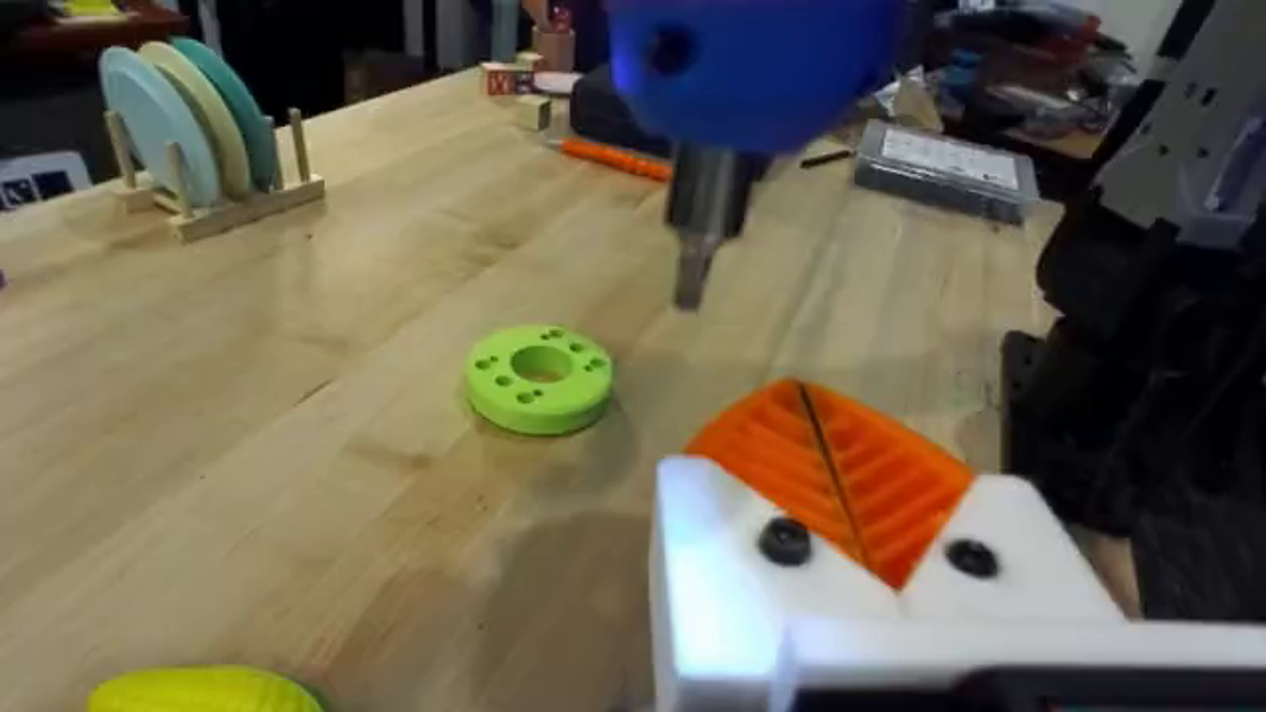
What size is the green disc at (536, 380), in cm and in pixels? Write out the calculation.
Real span ≈ 8.5 cm
Endpoints: (465, 380), (612, 380)
Span in the image = 612 - 465 = 147 px
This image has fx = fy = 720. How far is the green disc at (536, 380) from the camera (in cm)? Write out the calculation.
Depth = focal length * real span / span in the image = 720 * 8.5 / 147 = 41.6 cm
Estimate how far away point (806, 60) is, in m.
0.08
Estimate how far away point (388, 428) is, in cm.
39.8
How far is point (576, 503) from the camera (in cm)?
37.3
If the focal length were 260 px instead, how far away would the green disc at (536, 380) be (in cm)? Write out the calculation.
Depth = focal length * real span / span in the image = 260 * 8.5 / 147 = 15.0 cm
